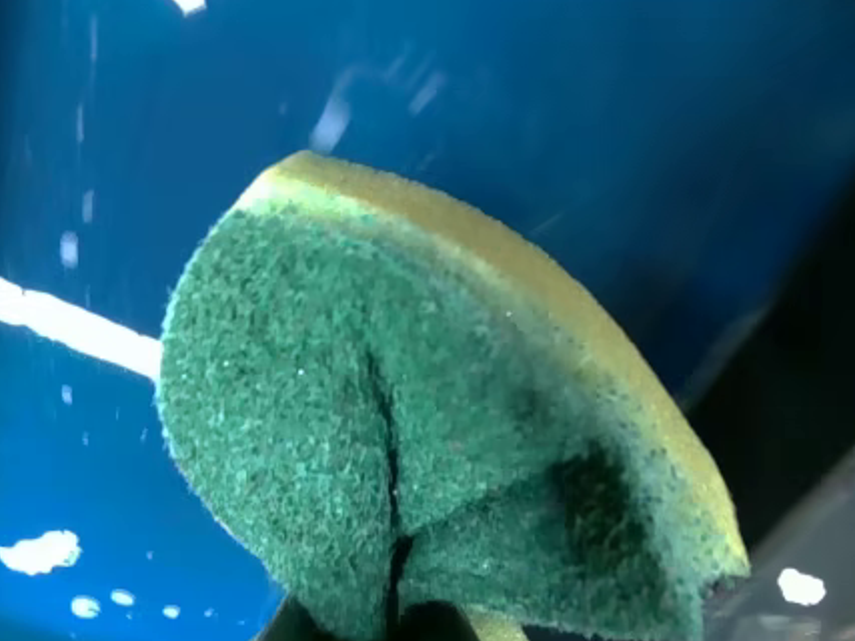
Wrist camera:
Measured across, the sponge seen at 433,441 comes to 0.07 m.
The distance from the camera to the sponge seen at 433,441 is 0.07 m.
